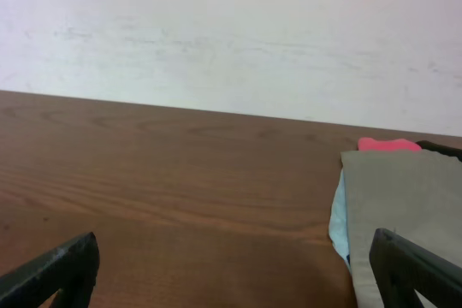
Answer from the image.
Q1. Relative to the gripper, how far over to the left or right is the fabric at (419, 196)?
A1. right: 24.8 cm

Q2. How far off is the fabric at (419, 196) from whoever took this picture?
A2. 36.7 cm

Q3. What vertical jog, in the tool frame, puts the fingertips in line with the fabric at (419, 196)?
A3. down: 13.4 cm

